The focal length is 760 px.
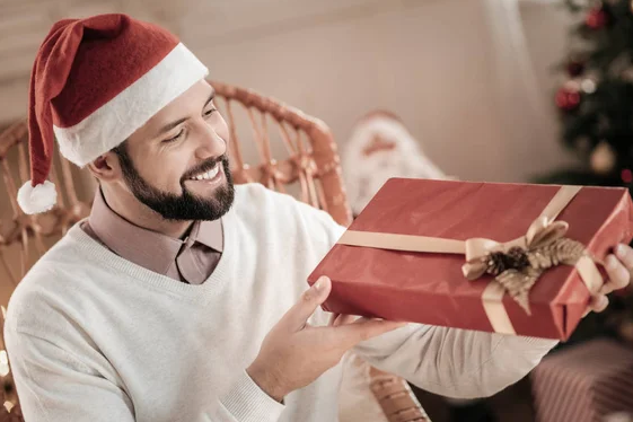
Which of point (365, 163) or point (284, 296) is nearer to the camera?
point (284, 296)

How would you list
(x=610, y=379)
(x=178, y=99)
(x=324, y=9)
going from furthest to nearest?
(x=324, y=9) → (x=610, y=379) → (x=178, y=99)

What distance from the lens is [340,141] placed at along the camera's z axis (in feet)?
9.01

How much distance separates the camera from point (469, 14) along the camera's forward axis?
105 inches

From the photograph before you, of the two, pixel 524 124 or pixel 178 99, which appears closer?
pixel 178 99

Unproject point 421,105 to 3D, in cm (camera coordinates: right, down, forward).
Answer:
(38, -38, 275)

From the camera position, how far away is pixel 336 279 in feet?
3.24

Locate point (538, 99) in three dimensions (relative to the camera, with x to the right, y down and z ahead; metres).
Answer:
(0.79, -0.40, 2.73)

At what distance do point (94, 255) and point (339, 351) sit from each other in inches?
18.2

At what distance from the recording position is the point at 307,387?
4.31 feet

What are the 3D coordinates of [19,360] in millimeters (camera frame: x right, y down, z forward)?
(-436, 220, 1124)

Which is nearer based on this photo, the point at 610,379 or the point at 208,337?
the point at 208,337

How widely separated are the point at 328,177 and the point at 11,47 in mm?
1392

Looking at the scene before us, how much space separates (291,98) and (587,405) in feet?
4.58

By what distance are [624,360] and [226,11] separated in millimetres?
1719

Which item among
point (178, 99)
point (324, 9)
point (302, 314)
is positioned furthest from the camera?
point (324, 9)

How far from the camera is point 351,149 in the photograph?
2469 mm

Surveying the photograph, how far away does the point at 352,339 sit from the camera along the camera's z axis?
1001 millimetres

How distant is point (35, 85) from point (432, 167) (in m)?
1.48

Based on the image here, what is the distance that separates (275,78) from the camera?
2.70m

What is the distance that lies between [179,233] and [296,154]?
413 mm

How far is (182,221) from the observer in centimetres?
126

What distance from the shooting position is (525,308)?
83 cm
